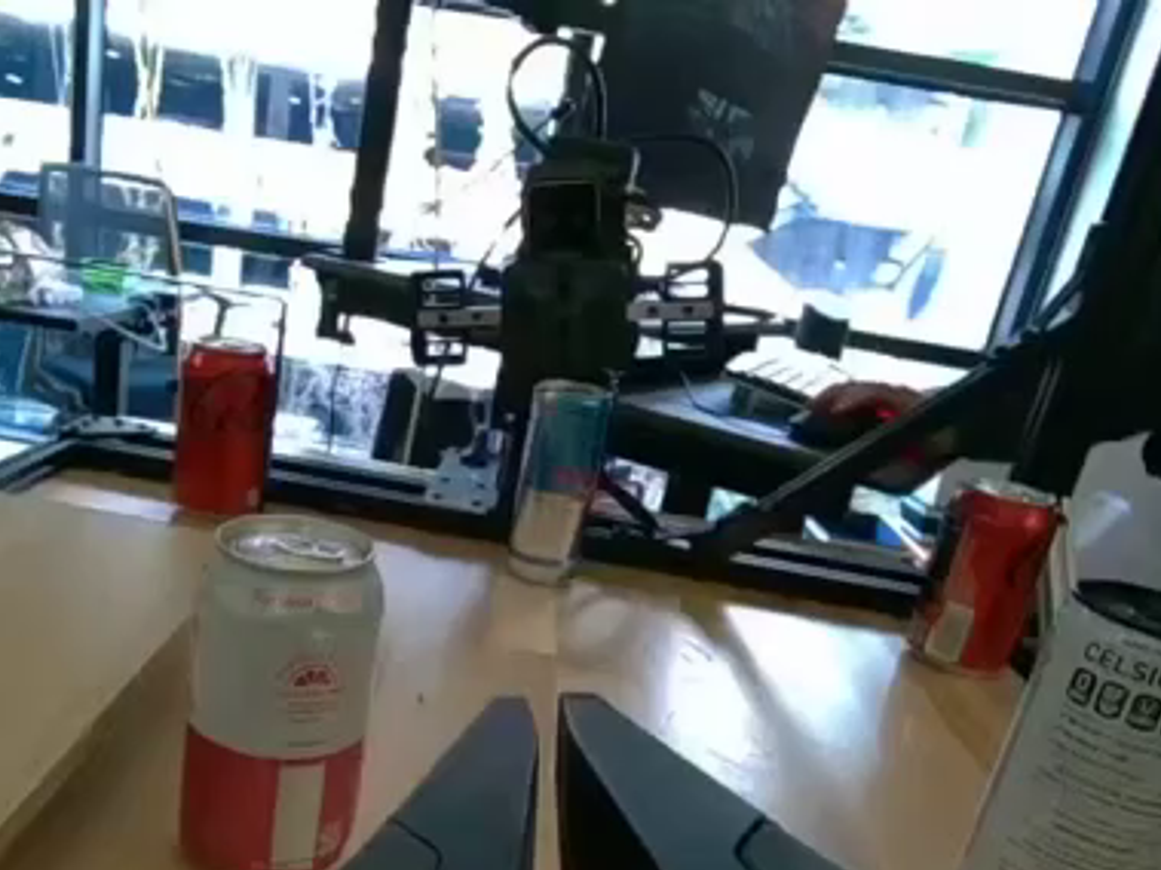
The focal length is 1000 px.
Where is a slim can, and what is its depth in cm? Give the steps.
Position in the image: (228, 399)
Endpoints: (180, 422), (271, 430)
Apparent span = sqrt((271 - 180)**2 + (430 - 422)**2) = 91 px
True span ~ 6.3 cm
Depth = focal length * true span / apparent span = 1000 * 6.3 / 91 = 69.2 cm
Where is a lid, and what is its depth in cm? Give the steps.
Position in the image: (289, 546)
Endpoints: (218, 537), (370, 551)
Apparent span = sqrt((370 - 218)**2 + (551 - 537)**2) = 153 px
True span ~ 5.0 cm
Depth = focal length * true span / apparent span = 1000 * 5.0 / 153 = 32.7 cm
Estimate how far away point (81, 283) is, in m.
2.348
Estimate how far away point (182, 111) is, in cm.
310.4
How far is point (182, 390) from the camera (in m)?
0.693
